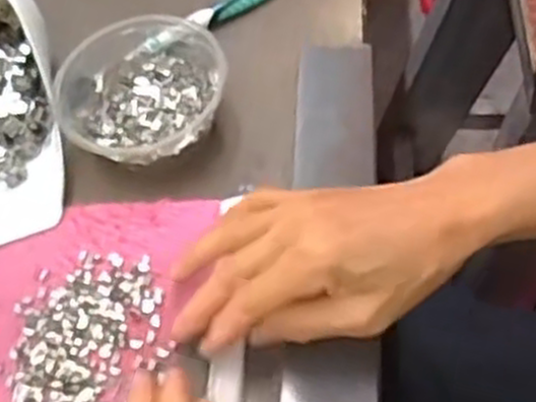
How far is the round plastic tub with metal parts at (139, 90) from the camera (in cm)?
51.2
